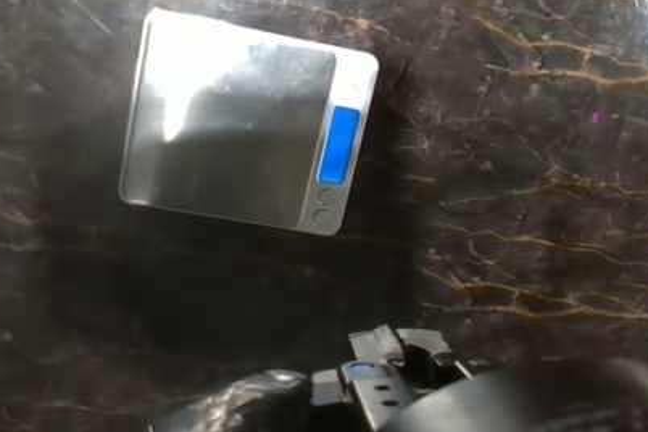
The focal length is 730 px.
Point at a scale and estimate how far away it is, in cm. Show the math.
Location: (250, 120)
Endpoints: (130, 103), (360, 144)
Size in pixels = √((360 - 130)² + (144 - 103)²) = 234 px
Physical size ≈ 12.8 cm
Depth = focal length × physical size / size in pixels = 730 × 12.8 / 234 = 39.9 cm
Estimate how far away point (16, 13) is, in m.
0.379
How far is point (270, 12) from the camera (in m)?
0.391
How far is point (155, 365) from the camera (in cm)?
43.8
